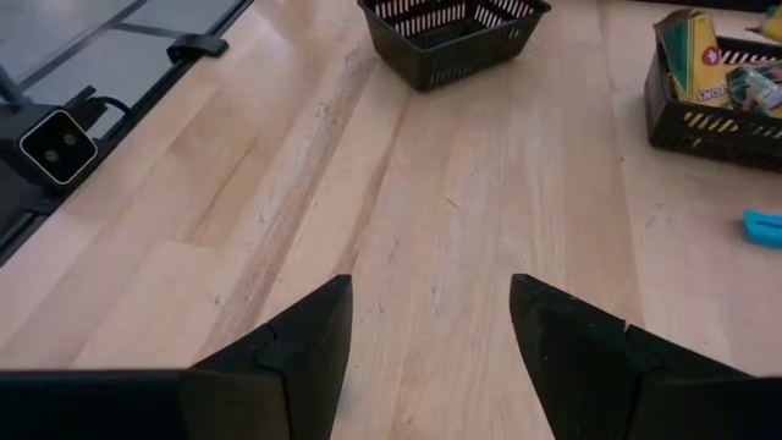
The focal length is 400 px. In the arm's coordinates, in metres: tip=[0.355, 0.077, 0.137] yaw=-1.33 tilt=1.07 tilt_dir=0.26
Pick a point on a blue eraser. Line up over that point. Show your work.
Blue eraser: pixel (761, 224)
Spot straight below the gripper: (418, 422)
Offset right in the picture: about 0.246 m
Offset up in the picture: about 0.126 m
Picture right, in the arm's axes = (cos(yaw), sin(yaw)) = (cos(-1.33), sin(-1.33)) = (0.238, -0.971)
Picture up, in the arm's axes = (-sin(yaw), cos(yaw)) = (0.971, 0.238)
Move = offset right * picture right + offset up * picture up = 0.246 * (0.238, -0.971) + 0.126 * (0.971, 0.238) = (0.181, -0.209) m
Goal = tip + move = (0.355, 0.077) + (0.181, -0.209) = (0.536, -0.132) m
Distance to move = sqrt(0.181^2 + (-0.209)^2) = 0.276 m
Lined up to begin with (within 0.02 m)? 0.276 >= 0.02, so no
